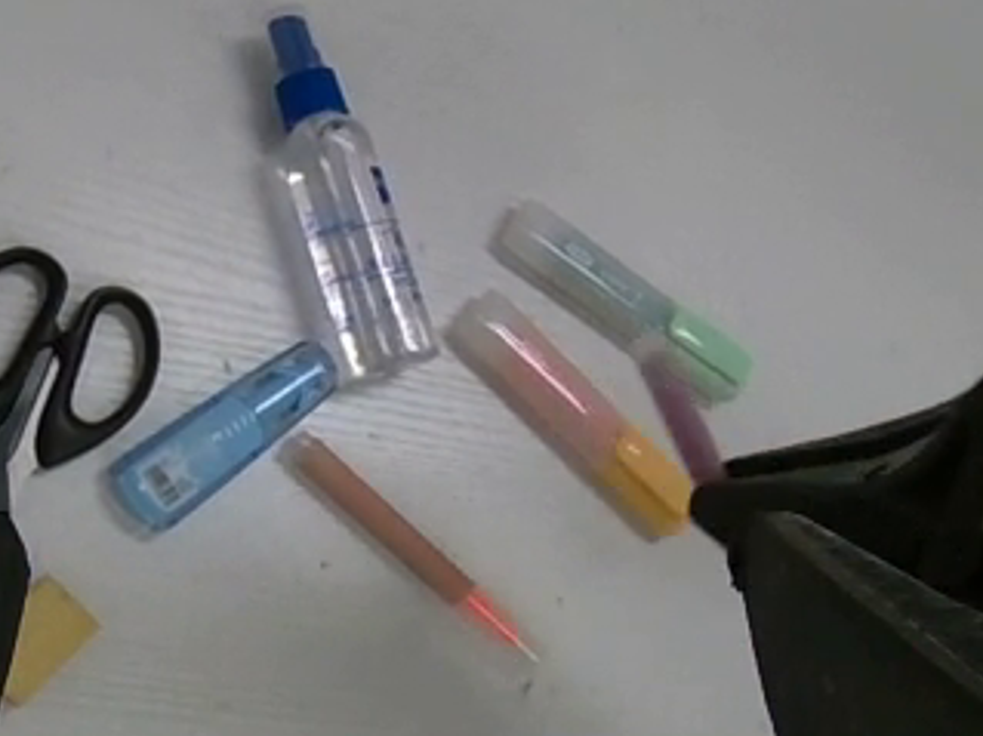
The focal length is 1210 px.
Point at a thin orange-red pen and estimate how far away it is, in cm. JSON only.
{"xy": [306, 451], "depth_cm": 39.8}
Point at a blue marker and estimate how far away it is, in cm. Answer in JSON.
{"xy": [161, 481], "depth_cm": 36.6}
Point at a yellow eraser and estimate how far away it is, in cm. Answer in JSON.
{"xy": [60, 626], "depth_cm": 34.7}
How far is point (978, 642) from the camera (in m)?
0.098
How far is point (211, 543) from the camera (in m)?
0.383
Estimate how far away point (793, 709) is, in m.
0.134
